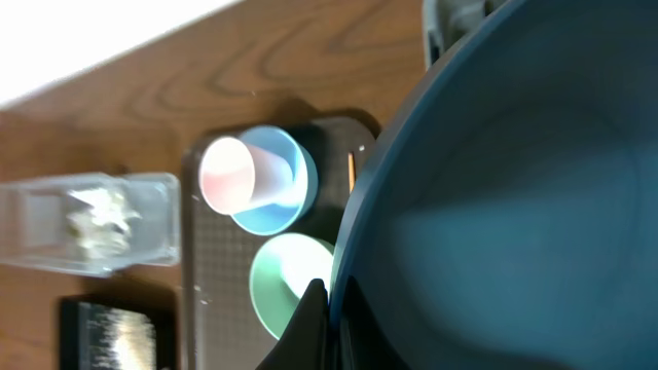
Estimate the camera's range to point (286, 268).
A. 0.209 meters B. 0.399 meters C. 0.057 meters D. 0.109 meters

B.

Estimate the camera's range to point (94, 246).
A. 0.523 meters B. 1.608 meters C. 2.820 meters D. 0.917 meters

A.

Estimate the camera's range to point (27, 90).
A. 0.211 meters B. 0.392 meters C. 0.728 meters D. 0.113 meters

C.

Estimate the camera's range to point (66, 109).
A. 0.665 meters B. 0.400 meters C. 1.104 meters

A.

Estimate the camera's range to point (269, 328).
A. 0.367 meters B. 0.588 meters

A.

